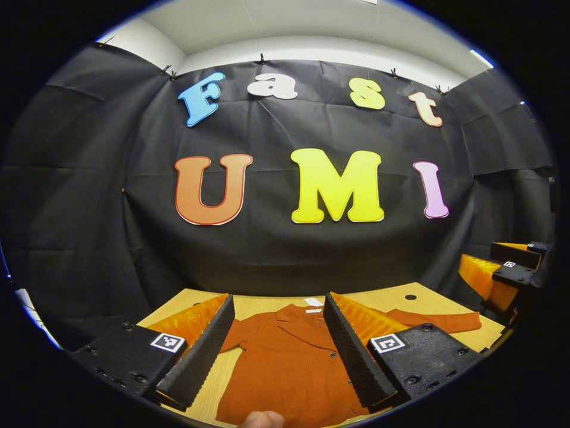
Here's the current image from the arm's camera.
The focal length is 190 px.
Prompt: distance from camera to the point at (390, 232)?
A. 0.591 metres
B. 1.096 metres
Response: A

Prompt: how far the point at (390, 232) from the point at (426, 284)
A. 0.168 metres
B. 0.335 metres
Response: B

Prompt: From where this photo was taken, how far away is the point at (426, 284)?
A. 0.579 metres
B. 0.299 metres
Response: A

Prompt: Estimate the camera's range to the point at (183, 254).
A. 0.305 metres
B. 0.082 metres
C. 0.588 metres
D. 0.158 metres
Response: C

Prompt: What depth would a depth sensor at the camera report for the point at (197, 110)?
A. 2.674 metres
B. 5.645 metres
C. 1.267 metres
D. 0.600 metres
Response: D

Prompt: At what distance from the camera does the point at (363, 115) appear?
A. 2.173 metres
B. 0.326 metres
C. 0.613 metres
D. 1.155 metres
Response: C

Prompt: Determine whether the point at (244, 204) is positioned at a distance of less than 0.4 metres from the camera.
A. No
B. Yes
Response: A

